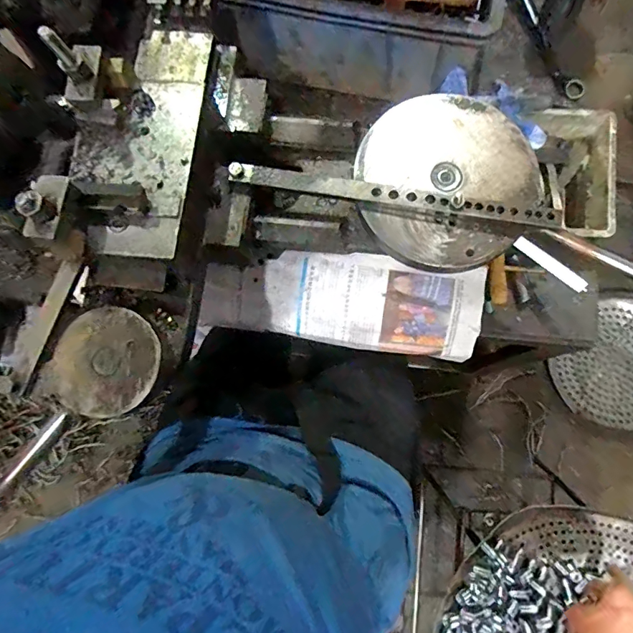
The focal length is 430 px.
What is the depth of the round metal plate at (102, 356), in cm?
39.8
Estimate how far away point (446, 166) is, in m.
0.444
